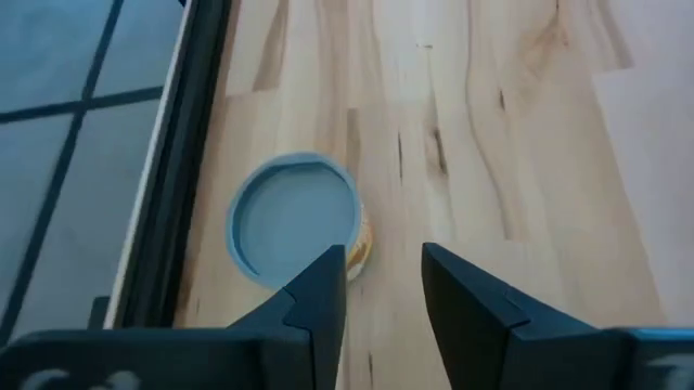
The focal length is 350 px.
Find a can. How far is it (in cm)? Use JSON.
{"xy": [297, 211], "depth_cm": 16.2}
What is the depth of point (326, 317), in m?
0.070
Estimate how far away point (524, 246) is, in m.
0.162
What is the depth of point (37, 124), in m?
1.633
